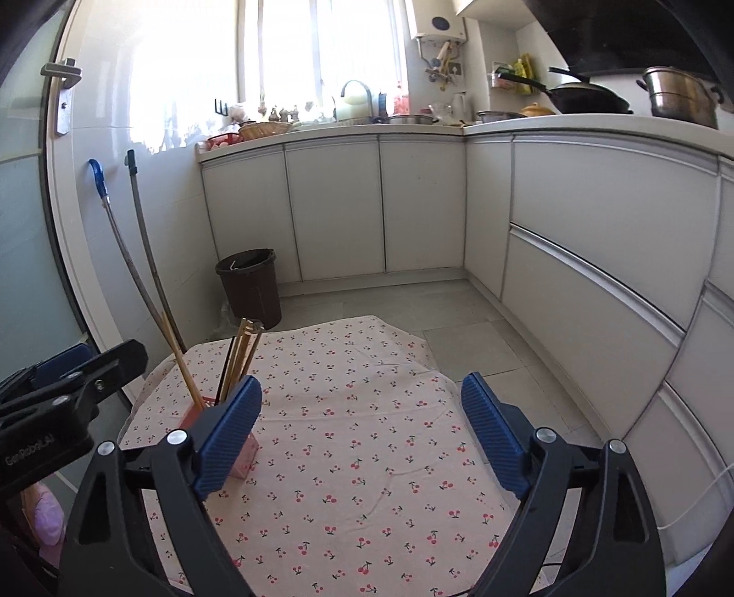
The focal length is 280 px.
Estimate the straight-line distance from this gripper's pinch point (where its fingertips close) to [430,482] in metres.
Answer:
0.28

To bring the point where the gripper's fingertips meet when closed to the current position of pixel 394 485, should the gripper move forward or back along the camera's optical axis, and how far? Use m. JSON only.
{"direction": "forward", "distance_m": 0.184}

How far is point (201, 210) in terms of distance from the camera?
3.492 feet

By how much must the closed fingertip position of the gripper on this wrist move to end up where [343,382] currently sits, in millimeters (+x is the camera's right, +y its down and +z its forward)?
(-33, 102, 359)

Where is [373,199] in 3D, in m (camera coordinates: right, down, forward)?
(0.050, -0.457, 1.184)

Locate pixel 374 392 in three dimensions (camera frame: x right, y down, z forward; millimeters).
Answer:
(21, 152, 466)

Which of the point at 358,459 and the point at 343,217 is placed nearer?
the point at 358,459

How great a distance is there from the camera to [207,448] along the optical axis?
0.07m

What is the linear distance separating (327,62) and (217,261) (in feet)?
4.69

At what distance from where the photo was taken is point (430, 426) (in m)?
0.40

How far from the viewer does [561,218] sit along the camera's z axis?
61.2cm

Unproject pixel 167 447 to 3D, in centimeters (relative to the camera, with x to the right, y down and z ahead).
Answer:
(-5.8, 4.3, 6.1)

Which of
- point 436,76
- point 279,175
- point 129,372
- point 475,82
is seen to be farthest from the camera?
point 436,76

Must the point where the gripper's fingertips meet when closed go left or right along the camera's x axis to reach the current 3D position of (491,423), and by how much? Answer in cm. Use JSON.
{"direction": "right", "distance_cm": 4.2}

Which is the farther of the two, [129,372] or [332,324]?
[332,324]

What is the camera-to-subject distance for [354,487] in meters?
0.31

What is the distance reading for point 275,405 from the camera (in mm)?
450

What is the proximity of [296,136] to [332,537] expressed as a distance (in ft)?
4.14

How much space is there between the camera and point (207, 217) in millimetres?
1129

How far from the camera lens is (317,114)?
1451 mm

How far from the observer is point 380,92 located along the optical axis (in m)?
1.31

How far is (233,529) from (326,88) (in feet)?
6.60

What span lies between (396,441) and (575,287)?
0.62 m

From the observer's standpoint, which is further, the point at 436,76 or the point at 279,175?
the point at 436,76

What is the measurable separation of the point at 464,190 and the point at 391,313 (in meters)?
0.67

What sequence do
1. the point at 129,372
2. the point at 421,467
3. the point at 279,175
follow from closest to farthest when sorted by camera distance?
1. the point at 129,372
2. the point at 421,467
3. the point at 279,175

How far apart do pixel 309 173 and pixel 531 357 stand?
1139mm
